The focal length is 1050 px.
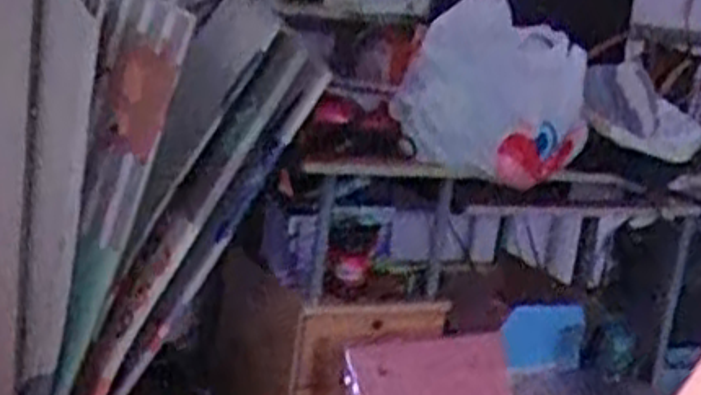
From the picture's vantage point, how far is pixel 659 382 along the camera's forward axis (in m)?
2.147

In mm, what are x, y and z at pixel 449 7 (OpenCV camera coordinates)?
(172, -333, 1855)

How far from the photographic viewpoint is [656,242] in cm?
202.8

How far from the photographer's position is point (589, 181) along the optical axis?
1.865 metres

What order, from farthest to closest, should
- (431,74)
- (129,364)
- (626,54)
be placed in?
1. (626,54)
2. (431,74)
3. (129,364)

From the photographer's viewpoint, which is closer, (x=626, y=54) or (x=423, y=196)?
(x=423, y=196)

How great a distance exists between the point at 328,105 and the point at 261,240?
0.242 m

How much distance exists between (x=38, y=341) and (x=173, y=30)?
49.4 cm

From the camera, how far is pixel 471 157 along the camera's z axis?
1748 mm

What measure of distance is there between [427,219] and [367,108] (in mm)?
213

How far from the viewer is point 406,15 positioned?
187.2 centimetres

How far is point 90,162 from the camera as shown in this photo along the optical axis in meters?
1.418

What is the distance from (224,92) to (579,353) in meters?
0.834

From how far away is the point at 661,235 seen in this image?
2.023m

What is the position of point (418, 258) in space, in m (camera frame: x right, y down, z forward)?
(0.115, 0.104, 1.792)

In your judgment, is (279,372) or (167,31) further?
(279,372)

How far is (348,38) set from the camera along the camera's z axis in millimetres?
1770

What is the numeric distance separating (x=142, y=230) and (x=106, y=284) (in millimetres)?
97

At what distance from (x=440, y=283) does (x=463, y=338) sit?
119mm

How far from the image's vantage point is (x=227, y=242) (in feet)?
5.413

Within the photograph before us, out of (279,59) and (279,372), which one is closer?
(279,59)

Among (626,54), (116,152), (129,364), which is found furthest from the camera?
(626,54)

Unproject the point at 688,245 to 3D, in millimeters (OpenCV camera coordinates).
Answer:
(661, 94, 2090)
